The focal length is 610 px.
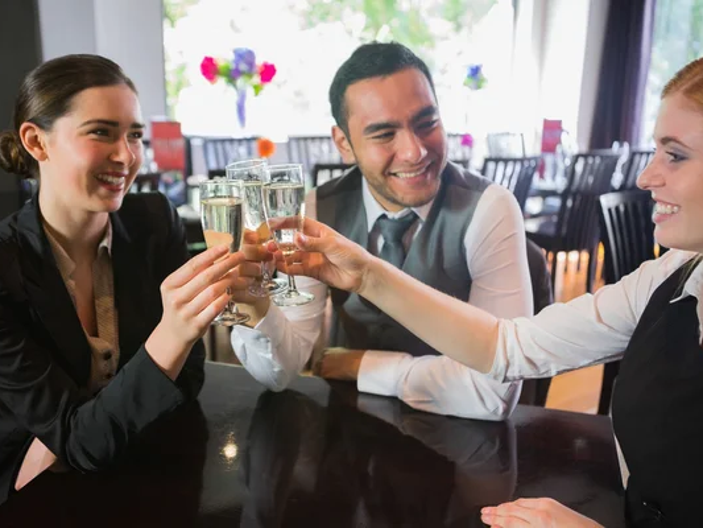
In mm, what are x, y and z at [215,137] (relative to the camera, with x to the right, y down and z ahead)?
(-1073, -994, 4830)

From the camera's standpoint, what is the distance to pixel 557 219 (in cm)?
373

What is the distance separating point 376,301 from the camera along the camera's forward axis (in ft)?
3.67

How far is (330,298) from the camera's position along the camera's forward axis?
141cm

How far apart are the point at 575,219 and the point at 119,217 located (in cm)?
295

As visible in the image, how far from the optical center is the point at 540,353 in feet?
3.55

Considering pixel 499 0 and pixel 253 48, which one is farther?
pixel 499 0

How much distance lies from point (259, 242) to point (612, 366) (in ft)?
4.81

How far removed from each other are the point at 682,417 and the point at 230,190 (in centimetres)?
68

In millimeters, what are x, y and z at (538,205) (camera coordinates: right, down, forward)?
(1375, -431, 4518)

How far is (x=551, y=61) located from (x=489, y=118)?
2.70 feet

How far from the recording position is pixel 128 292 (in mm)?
1260

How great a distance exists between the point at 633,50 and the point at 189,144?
4.47 meters

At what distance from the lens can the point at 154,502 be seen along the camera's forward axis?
82 centimetres

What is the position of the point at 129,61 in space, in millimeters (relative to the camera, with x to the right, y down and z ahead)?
(-1700, -1553, 4687)

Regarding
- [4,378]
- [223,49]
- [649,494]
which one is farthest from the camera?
[223,49]

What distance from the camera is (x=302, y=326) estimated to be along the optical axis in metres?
1.39

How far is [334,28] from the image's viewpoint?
5335 millimetres

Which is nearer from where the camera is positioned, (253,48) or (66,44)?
(66,44)

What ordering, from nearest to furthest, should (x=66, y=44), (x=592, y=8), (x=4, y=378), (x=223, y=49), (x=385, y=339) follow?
(x=4, y=378)
(x=385, y=339)
(x=66, y=44)
(x=223, y=49)
(x=592, y=8)

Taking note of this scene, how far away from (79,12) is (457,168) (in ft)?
12.4

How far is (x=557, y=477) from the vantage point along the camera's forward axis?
0.89 meters

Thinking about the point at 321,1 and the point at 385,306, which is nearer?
the point at 385,306
